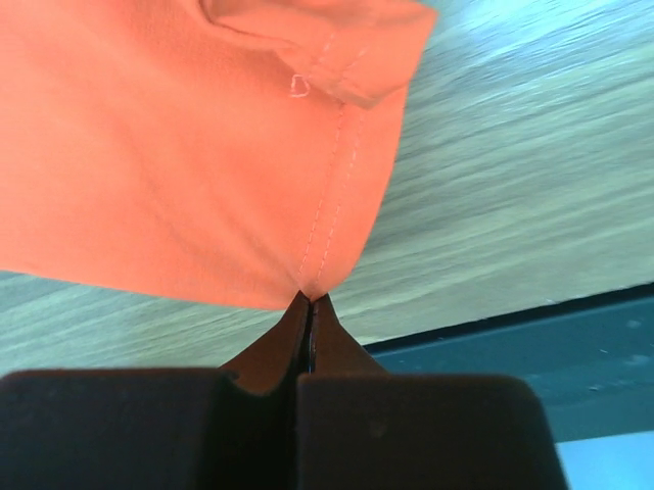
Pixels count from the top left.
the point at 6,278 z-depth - 18 cm
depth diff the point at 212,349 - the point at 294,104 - 8 cm
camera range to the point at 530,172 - 13 cm
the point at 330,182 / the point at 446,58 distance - 5 cm
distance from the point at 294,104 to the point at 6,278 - 15 cm
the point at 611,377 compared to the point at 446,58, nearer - The point at 446,58
